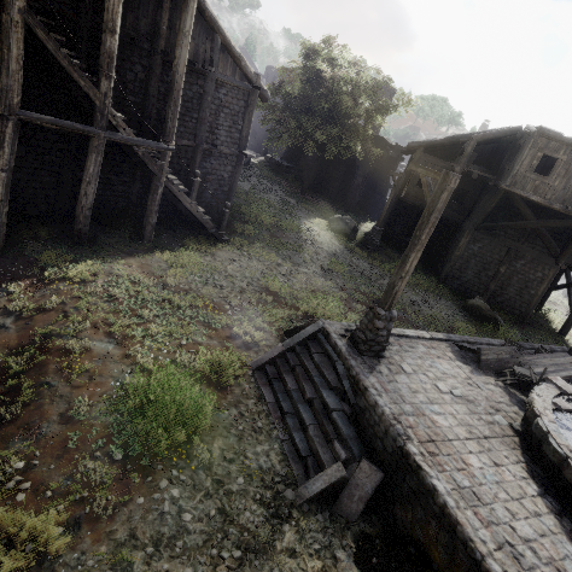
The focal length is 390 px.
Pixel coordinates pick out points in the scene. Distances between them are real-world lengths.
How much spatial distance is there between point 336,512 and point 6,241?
11.9m

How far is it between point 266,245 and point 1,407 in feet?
42.5

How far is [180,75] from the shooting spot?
12553mm

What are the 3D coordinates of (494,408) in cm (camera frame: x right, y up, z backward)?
(525, -306, -974)

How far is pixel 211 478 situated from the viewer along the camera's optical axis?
7252 mm

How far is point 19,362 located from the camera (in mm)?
8491

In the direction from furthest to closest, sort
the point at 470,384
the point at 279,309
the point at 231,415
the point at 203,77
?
1. the point at 203,77
2. the point at 279,309
3. the point at 470,384
4. the point at 231,415

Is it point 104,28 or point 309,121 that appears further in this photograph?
point 309,121

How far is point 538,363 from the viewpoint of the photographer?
39.4 ft

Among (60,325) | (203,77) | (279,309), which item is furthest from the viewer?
(203,77)

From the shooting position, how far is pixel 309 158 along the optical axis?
36716 millimetres

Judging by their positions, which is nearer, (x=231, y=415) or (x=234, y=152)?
(x=231, y=415)

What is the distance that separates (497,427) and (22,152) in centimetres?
1589

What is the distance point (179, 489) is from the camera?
687 cm

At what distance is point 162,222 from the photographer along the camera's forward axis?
17.2 meters

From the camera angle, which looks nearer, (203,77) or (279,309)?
(279,309)

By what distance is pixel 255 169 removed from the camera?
3287 cm

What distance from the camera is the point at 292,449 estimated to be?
27.6ft

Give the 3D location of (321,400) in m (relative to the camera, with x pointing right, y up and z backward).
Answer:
(0.83, -2.59, -8.94)

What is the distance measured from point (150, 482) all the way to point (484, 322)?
1718cm

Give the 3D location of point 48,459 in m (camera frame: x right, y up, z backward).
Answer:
(-3.96, -2.88, -6.66)

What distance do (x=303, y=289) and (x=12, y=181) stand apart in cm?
1089

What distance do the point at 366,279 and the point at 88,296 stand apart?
13.2 meters
